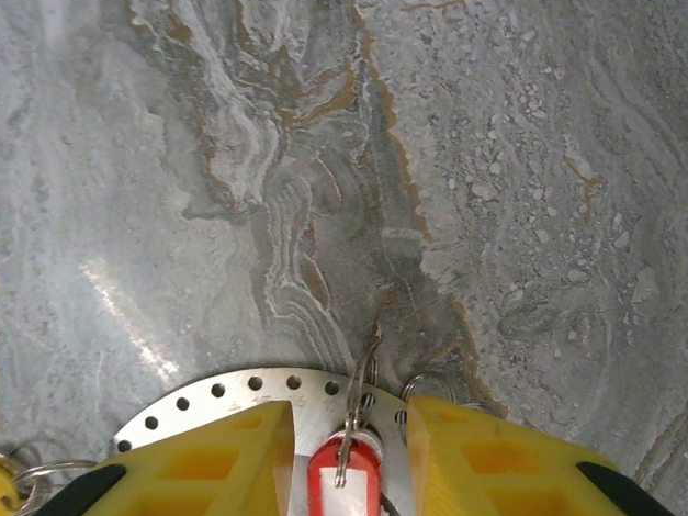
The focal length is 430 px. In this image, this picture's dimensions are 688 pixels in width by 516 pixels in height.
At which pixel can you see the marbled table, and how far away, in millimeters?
[324, 157], 124 millimeters

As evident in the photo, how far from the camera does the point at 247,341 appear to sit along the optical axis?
0.13 meters

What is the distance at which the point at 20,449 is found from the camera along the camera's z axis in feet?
0.44

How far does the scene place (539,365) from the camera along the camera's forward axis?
0.427 feet

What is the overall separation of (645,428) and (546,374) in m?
0.04

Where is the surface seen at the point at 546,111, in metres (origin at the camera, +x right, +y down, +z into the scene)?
(0.059, -0.042, 0.123)

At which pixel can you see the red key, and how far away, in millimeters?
(344, 484), 125 millimeters

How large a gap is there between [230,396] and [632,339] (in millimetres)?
123

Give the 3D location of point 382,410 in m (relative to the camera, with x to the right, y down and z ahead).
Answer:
(0.012, 0.047, 0.131)

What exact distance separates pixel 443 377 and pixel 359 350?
0.03m

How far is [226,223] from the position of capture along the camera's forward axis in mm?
126

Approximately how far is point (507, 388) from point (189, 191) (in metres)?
0.11

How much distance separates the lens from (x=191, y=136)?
0.406ft

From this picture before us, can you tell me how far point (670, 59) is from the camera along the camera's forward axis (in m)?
0.12

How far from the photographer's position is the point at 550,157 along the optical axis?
12.4 centimetres

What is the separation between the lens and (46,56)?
0.399 ft
